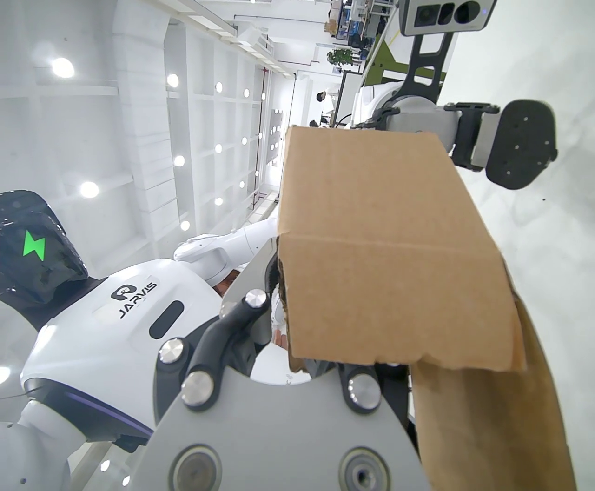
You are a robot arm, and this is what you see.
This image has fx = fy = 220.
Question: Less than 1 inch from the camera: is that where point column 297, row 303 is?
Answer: No.

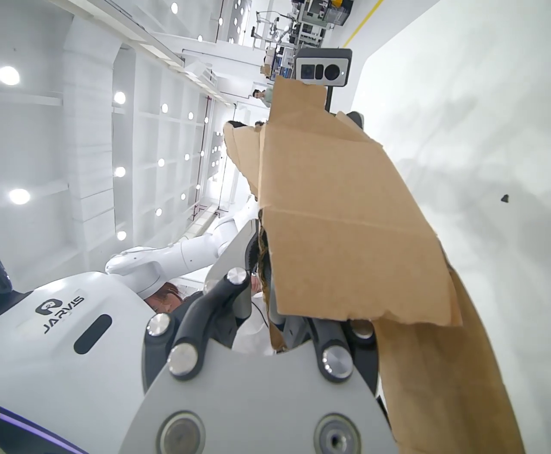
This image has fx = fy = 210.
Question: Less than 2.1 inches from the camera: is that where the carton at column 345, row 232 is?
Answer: No.

